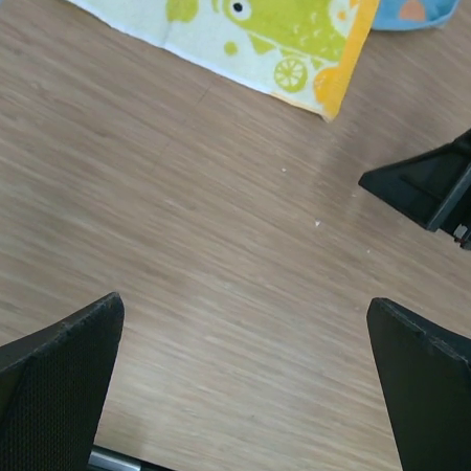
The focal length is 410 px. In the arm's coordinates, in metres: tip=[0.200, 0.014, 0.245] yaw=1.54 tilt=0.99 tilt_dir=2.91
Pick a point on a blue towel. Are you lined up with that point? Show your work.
Blue towel: pixel (398, 15)
Where the gripper would land if lowered straight down: (173, 293)
Error right in the picture ≈ 0.227 m
Error up in the picture ≈ 0.296 m
Picture right, in the arm's axes = (cos(yaw), sin(yaw)) = (cos(1.54), sin(1.54)) = (0.031, 1.000)
Picture up, in the arm's axes = (-sin(yaw), cos(yaw)) = (-1.000, 0.031)
Move = error right × picture right + error up × picture up = 0.227 × (0.031, 1.000) + 0.296 × (-1.000, 0.031) = (-0.289, 0.236) m
Goal = tip + move = (0.200, 0.014) + (-0.289, 0.236) = (-0.089, 0.250) m
Distance to move = √((-0.289)² + 0.236²) = 0.373 m
Lined up (within 0.02 m)? 0.373 ≥ 0.02, so no
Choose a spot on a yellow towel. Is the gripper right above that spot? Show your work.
Yellow towel: pixel (291, 49)
Where the gripper would land if lowered straight down: (173, 293)
Error right in the picture ≈ 0.111 m
Error up in the picture ≈ 0.247 m
Picture right, in the arm's axes = (cos(yaw), sin(yaw)) = (cos(1.54), sin(1.54)) = (0.031, 1.000)
Picture up, in the arm's axes = (-sin(yaw), cos(yaw)) = (-1.000, 0.031)
Move = error right × picture right + error up × picture up = 0.111 × (0.031, 1.000) + 0.247 × (-1.000, 0.031) = (-0.244, 0.119) m
Goal = tip + move = (0.200, 0.014) + (-0.244, 0.119) = (-0.044, 0.133) m
Distance to move = √((-0.244)² + 0.119²) = 0.271 m
Lined up (within 0.02 m)? 0.271 ≥ 0.02, so no
